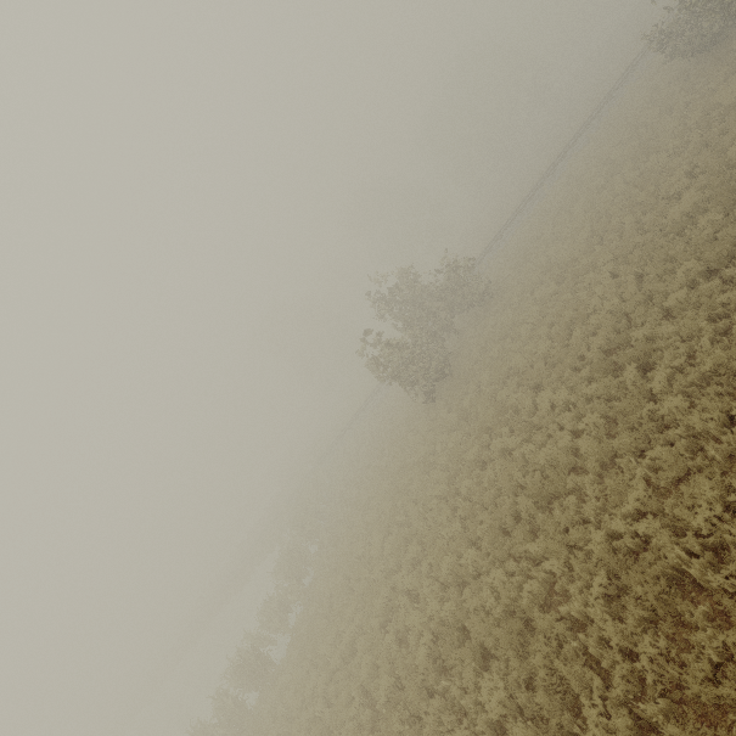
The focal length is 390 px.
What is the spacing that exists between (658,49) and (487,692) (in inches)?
1102

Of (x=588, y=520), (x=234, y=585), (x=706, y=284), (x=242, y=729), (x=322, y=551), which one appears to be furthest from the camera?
(x=234, y=585)

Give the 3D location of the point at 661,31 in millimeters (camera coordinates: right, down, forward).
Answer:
(14139, -16252, 18678)

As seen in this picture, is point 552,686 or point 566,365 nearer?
point 552,686

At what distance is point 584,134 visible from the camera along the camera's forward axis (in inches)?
1175

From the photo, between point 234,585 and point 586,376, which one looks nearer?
point 586,376

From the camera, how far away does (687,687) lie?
5804mm

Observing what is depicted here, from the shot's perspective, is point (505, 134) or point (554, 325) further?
point (505, 134)

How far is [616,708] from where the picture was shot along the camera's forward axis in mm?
6267

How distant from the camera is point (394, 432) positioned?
2490cm

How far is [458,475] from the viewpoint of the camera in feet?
50.3

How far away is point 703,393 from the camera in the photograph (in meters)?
8.32

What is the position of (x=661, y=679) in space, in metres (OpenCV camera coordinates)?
(4.34, 4.61, 5.91)

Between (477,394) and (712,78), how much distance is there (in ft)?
56.5

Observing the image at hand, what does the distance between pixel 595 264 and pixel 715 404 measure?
9.66m

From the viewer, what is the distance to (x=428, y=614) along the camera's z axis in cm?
1120

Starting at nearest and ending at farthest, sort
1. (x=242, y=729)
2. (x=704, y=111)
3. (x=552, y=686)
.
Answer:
(x=552, y=686)
(x=704, y=111)
(x=242, y=729)

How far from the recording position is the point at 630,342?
1137 cm
